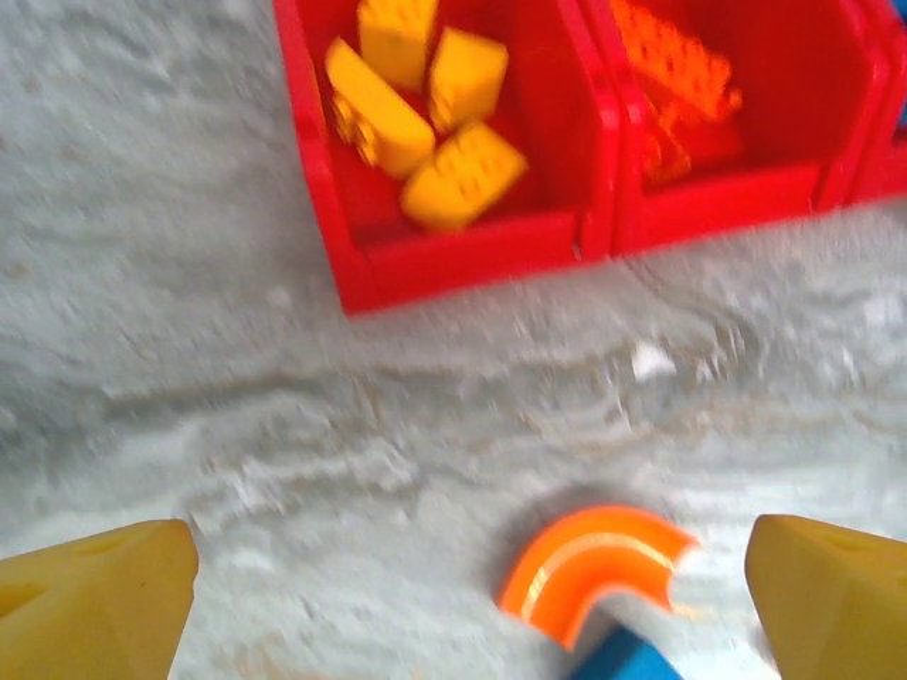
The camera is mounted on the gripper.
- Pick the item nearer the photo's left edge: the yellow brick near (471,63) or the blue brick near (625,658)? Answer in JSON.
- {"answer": "the yellow brick"}
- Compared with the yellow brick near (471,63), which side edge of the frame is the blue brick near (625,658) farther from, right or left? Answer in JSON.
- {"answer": "left"}
